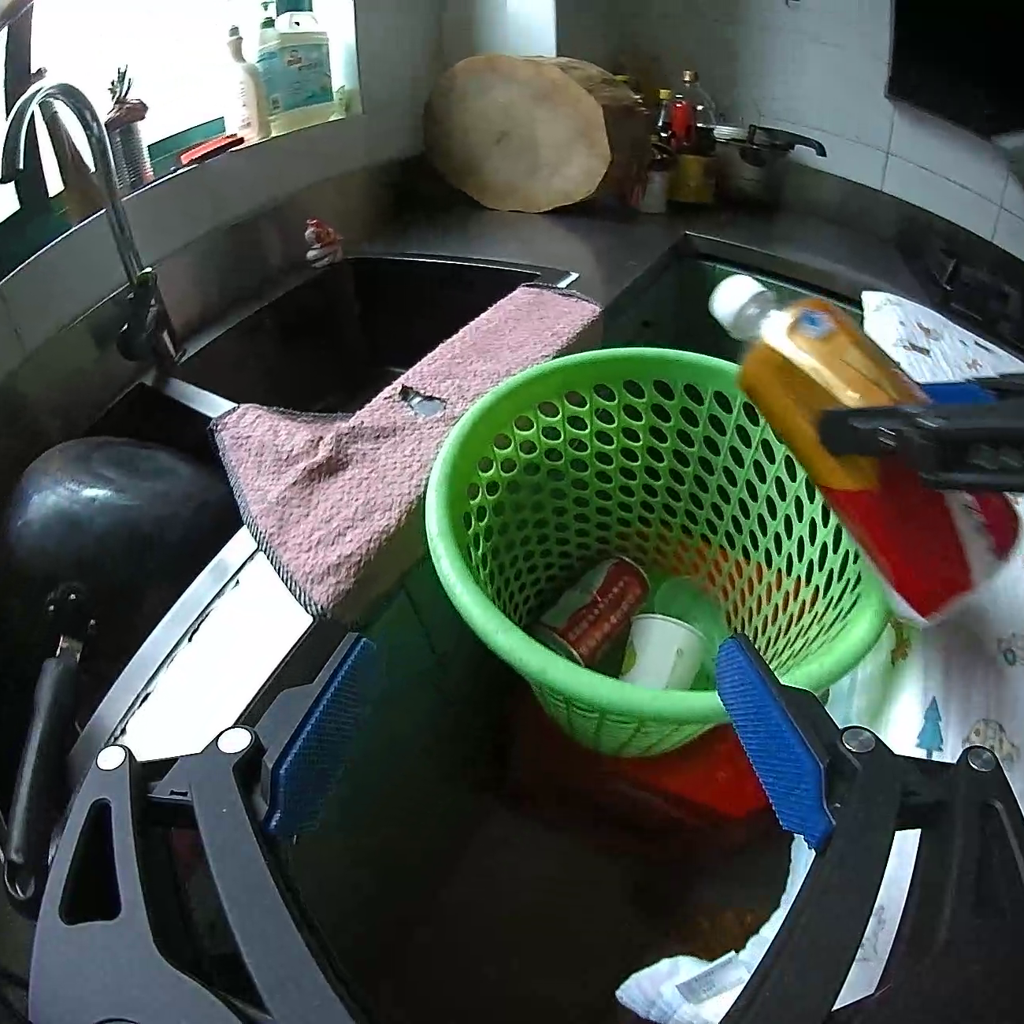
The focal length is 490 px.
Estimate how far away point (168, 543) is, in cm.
27.5
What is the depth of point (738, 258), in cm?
65.7
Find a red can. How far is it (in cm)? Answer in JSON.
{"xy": [599, 607], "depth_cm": 41.0}
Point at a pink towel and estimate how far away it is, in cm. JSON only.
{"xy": [387, 458], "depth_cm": 30.5}
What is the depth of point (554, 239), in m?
0.62
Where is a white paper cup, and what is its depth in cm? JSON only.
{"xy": [662, 651], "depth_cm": 38.5}
